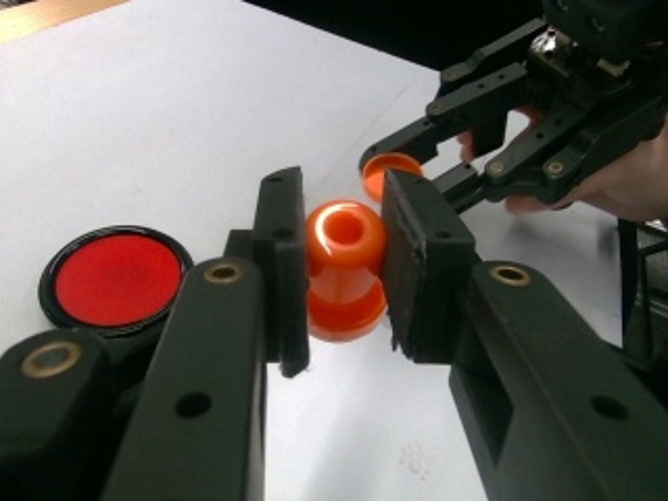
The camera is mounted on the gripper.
(1) Is point column 109, row 270 more distant from the camera than 0.099 meters? Write 1 for yes and 0 for no.
Solution: 1
(2) Now find how far point column 232, row 191 is from point column 406, row 314. Measure in m.
Solution: 0.215 meters.
(3) Distance of point column 612, row 69 from the lens (m)?
Solution: 0.190 meters.
(4) Quick one: depth of point column 406, row 314 (m)?
Solution: 0.089 meters.
(5) Work out how much farther point column 117, row 195 lies from the camera than point column 157, row 253 does. Measure in m.
Solution: 0.039 meters.
(6) How far back from the lens is point column 437, row 383 (m)?
Solution: 0.217 meters.
(7) What depth does the camera see point column 232, row 191 at (m)?
Solution: 0.283 meters.
